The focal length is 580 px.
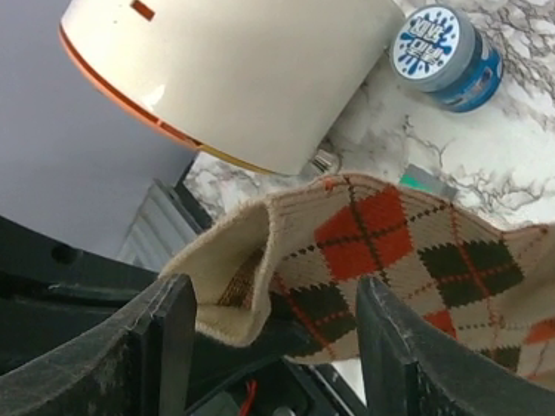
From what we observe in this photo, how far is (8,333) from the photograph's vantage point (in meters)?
0.166

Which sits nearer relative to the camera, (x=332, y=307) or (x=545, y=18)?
(x=332, y=307)

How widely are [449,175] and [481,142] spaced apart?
0.037 meters

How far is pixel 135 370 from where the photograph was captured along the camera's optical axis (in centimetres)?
9.5

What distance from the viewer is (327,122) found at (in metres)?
0.509

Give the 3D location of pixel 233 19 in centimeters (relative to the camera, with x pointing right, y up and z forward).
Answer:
(-3.0, 12.9, 40.1)

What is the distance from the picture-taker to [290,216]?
6.88 inches

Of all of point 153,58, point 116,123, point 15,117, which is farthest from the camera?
point 116,123

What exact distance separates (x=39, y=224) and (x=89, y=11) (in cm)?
37.1

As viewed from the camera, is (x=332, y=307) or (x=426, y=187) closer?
(x=332, y=307)

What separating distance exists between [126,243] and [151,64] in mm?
443

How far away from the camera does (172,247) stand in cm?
73.4

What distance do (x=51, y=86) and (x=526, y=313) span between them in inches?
22.28

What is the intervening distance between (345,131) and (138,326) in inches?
19.13

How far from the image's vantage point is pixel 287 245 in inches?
7.10

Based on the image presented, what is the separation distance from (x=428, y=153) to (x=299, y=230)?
34.8cm

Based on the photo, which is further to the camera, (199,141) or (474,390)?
(199,141)

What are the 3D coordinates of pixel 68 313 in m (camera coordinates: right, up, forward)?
(-0.064, -0.032, 0.178)

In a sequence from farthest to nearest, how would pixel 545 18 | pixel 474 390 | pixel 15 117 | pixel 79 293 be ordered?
pixel 15 117
pixel 545 18
pixel 79 293
pixel 474 390

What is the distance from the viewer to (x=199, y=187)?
2.379 feet

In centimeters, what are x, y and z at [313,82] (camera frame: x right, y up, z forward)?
(2.8, 9.8, 45.5)

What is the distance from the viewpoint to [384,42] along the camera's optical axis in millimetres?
480

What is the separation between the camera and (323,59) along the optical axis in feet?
1.464
